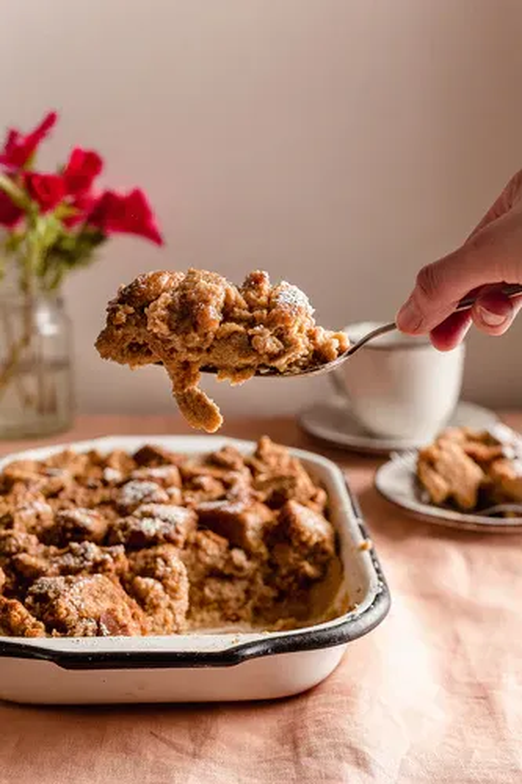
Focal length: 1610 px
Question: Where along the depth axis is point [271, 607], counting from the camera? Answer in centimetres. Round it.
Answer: 98 cm

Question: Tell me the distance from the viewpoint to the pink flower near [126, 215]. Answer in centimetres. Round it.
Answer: 117 cm

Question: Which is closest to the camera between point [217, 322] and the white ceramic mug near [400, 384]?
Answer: point [217, 322]

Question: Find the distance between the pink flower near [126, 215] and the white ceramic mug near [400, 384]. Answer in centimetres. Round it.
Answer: 24 cm

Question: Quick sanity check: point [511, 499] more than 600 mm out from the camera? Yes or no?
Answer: yes

